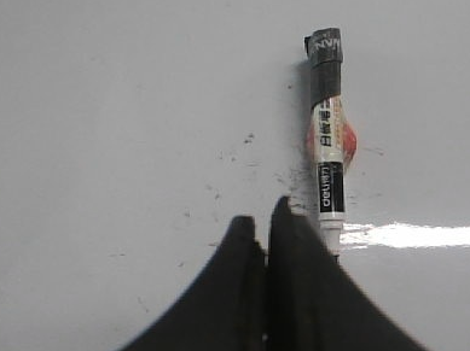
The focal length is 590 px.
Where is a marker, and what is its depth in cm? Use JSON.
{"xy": [332, 142], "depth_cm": 33.1}
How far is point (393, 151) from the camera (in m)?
0.355
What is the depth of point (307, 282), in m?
0.092
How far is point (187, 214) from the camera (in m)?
0.351
